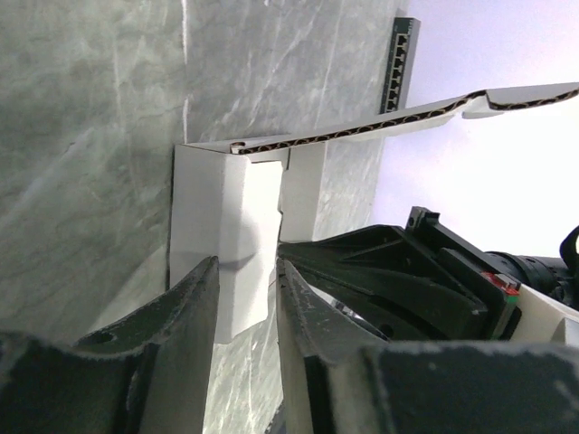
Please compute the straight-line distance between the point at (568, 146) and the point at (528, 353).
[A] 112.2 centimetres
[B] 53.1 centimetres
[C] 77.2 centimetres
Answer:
[C]
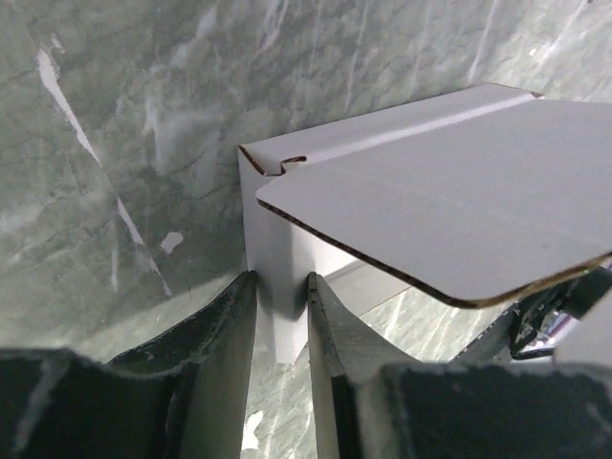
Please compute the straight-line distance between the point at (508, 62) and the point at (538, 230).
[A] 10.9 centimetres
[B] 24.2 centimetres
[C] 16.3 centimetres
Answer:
[C]
